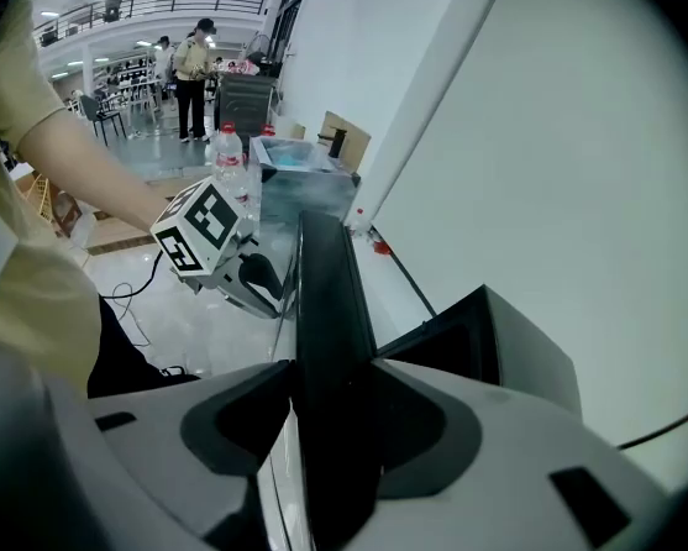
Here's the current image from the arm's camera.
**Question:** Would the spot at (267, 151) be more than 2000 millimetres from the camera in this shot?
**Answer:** Nope.

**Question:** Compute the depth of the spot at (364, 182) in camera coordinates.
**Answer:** It's about 976 millimetres away.

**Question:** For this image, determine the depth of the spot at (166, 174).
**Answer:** Approximately 1252 millimetres.

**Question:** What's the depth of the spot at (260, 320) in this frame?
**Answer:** Close to 1137 millimetres.

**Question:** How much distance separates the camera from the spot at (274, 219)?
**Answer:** About 922 millimetres from the camera.

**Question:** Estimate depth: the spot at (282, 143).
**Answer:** Roughly 985 millimetres.

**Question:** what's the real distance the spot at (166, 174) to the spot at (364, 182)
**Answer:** Estimated: 1959 millimetres.

